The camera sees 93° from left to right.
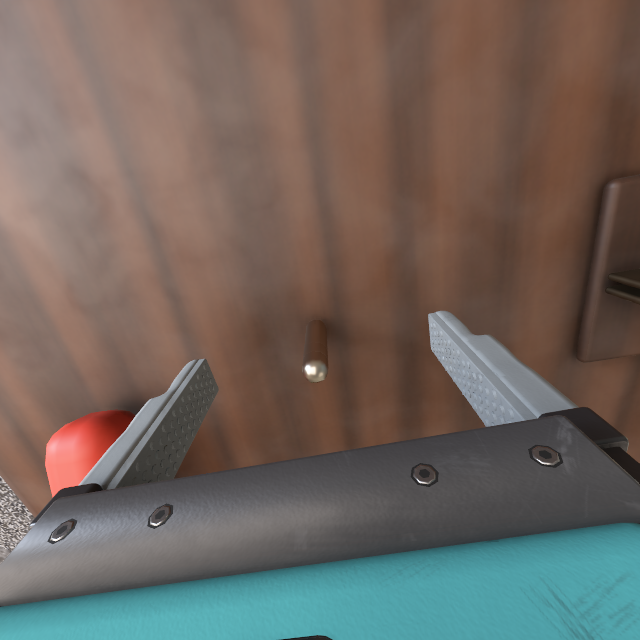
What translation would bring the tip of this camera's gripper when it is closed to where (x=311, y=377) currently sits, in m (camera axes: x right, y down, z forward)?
(-0.003, 0.008, -0.021)

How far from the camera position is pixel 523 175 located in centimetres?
15.0

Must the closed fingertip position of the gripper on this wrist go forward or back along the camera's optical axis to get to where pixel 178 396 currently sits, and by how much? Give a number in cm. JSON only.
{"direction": "back", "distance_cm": 2.8}

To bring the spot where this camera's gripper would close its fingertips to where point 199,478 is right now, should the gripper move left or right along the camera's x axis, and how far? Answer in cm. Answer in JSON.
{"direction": "left", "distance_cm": 2.5}

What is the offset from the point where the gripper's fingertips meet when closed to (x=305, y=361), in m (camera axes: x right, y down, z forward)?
(-0.005, 0.002, -0.018)

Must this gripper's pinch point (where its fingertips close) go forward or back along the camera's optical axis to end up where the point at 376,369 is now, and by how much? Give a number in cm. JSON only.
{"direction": "forward", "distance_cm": 4.1}

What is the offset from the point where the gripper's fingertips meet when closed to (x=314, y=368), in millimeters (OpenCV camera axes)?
(-1, 4, -22)

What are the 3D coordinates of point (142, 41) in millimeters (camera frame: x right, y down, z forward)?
(-76, -119, 129)

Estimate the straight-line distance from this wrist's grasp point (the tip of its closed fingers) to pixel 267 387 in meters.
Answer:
0.063

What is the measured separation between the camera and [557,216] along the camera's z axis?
15.7 centimetres

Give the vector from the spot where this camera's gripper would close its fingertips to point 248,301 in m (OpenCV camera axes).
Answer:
(-0.040, -0.028, 0.023)

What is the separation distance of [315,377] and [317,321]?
48mm

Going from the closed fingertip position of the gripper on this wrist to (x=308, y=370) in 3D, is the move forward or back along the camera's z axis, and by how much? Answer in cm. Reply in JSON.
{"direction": "back", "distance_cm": 2.2}

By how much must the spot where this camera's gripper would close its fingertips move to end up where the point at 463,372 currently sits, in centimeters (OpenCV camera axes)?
(5.4, 0.2, -4.2)

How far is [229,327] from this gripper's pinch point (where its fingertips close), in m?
0.062

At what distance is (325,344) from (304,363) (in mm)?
21

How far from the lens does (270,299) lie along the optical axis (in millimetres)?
174

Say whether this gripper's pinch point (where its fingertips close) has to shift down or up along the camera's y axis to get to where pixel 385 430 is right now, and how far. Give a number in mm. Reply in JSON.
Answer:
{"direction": "down", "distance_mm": 61}

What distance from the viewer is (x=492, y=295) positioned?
17.4cm
